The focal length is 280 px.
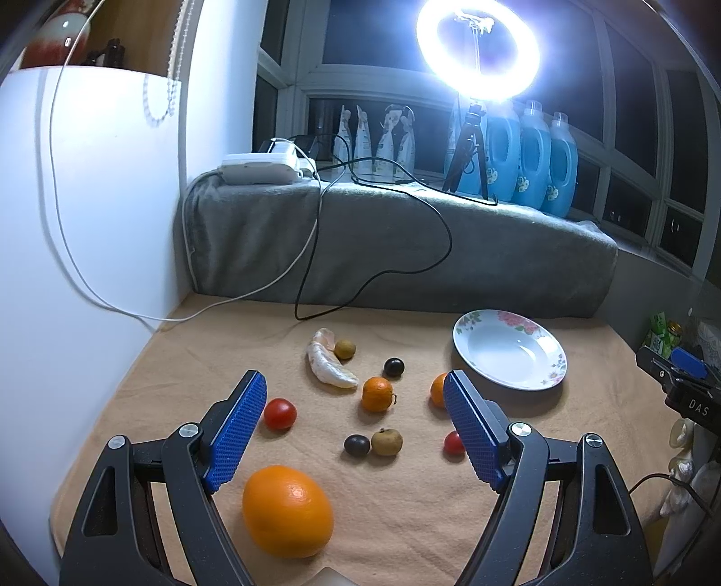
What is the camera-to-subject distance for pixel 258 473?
6.32 inches

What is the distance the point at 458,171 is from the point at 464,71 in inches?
8.28

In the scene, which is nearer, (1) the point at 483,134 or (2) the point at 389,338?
(2) the point at 389,338

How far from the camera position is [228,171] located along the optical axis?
36.9cm

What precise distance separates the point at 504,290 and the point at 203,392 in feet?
1.548

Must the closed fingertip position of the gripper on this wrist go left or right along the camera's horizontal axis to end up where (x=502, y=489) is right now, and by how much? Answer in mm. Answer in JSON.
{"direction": "right", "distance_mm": 41}

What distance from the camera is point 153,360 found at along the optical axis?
29.1cm

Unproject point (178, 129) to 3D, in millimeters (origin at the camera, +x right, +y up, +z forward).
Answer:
(-273, 264, 305)

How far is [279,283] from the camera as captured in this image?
1.429ft

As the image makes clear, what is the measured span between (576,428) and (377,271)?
0.362 m

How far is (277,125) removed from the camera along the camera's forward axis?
0.878m

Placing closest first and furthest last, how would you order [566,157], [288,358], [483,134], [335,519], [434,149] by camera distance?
[335,519] < [288,358] < [483,134] < [566,157] < [434,149]

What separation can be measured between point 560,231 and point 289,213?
0.447 meters

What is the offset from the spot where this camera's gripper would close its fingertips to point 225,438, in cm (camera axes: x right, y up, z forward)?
(-3.9, -0.8, -5.9)

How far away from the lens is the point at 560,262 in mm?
395

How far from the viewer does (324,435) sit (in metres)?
0.245

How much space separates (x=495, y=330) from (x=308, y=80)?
1.061 meters

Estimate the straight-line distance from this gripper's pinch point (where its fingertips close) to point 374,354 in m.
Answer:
0.230

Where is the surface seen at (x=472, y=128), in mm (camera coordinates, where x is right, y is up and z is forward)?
(229, 335, 432)

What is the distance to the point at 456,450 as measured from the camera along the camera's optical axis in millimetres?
221

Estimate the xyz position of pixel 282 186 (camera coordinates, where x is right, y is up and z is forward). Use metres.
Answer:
(-0.105, 0.165, 0.372)

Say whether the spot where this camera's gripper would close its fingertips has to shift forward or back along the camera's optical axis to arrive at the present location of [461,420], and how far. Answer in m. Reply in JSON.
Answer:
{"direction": "back", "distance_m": 0.041}

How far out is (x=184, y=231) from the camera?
0.371 meters

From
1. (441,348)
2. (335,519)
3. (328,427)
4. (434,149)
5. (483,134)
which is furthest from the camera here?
(434,149)

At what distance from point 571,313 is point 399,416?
1.461 feet

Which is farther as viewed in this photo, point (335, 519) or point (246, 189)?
point (246, 189)

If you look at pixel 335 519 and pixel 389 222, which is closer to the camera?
pixel 335 519
